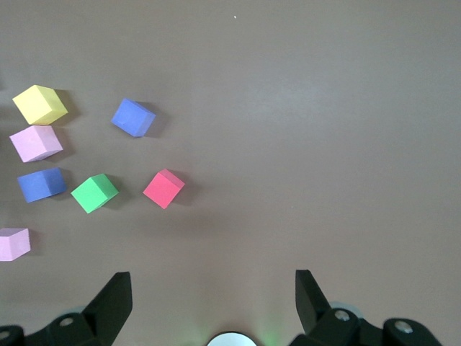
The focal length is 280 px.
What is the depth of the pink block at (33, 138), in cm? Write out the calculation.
True size: about 7.1 cm
Edges: (28, 127), (43, 158)
Size in the image = sqrt((43 - 28)^2 + (158 - 127)^2) = 34 px
Depth = focal length * true size / size in the image = 280 * 7.1 / 34 = 58.5 cm
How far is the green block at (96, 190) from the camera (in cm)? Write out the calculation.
True size: about 8.3 cm
Edges: (80, 204), (110, 180)
Size in the image = sqrt((110 - 80)^2 + (204 - 180)^2) = 38 px
Depth = focal length * true size / size in the image = 280 * 8.3 / 38 = 61.2 cm
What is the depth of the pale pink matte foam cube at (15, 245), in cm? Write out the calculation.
True size: about 7.0 cm
Edges: (15, 228), (15, 259)
Size in the image = 259 - 228 = 31 px
Depth = focal length * true size / size in the image = 280 * 7.0 / 31 = 63.2 cm
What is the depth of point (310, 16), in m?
0.609
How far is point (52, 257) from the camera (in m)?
0.705
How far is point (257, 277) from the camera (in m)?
0.700
